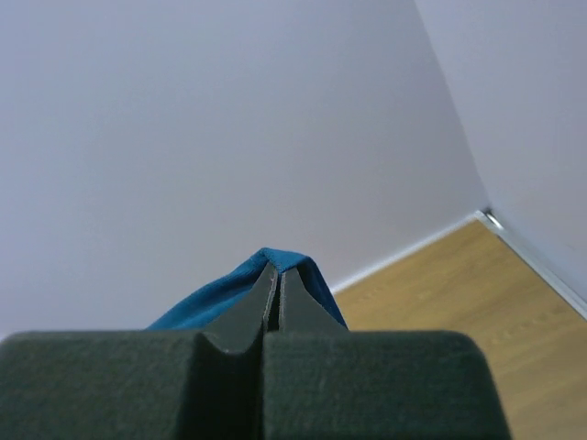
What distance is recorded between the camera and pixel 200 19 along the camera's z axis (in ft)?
1.918

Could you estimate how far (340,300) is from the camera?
0.894 meters

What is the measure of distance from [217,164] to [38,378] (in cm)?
72.2

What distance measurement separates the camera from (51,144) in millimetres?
669

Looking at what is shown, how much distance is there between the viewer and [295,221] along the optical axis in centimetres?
82.0

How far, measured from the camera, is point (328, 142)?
72.8 cm

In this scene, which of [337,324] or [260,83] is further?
[260,83]

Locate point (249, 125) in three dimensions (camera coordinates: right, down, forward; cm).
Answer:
(-8.9, -18.6, 69.3)

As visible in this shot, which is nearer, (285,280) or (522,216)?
(285,280)

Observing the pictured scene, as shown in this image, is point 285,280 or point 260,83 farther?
point 260,83

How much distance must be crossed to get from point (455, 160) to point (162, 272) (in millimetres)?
716

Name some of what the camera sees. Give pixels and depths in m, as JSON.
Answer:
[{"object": "white wall", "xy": [404, 174], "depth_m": 0.782}]

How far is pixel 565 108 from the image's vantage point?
0.409m

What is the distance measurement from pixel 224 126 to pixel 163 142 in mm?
121

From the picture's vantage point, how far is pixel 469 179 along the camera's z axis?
2.632 feet

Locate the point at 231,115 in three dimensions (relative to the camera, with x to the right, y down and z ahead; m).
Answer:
(-0.122, -0.202, 0.678)

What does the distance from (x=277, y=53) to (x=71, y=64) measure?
34.8cm

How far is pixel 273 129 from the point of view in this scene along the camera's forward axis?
70.2cm
